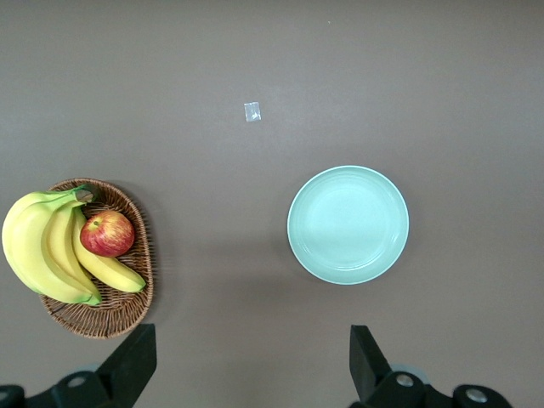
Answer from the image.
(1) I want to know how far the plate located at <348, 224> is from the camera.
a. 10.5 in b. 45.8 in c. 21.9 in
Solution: c. 21.9 in
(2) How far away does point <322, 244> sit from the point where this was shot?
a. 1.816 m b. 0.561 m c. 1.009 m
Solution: b. 0.561 m
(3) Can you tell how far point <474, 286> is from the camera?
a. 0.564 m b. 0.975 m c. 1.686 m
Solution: a. 0.564 m
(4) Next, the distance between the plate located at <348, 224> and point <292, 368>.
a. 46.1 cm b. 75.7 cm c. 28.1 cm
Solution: c. 28.1 cm
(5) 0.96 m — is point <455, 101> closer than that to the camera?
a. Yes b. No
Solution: a. Yes
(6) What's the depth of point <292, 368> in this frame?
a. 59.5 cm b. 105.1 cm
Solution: a. 59.5 cm
